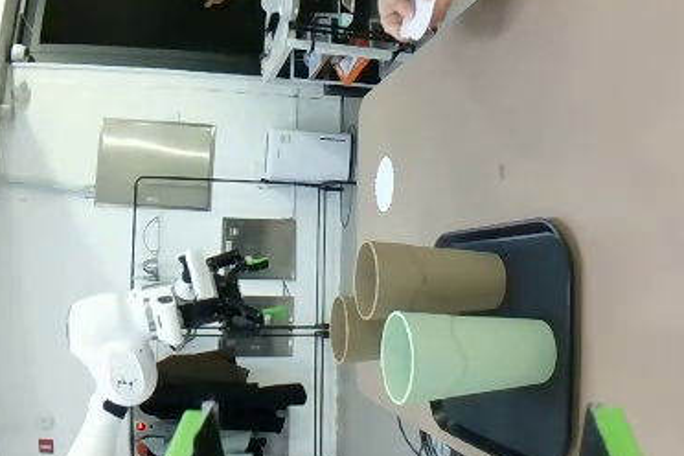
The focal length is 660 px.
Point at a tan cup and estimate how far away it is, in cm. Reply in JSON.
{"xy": [396, 276], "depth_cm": 68.1}
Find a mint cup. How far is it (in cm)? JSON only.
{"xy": [438, 355], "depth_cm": 58.2}
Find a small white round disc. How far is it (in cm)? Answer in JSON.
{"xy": [385, 179], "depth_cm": 116.1}
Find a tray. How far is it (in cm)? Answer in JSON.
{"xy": [523, 427], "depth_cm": 68.5}
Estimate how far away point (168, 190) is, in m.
4.457
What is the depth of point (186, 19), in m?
4.597
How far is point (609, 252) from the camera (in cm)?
56.3
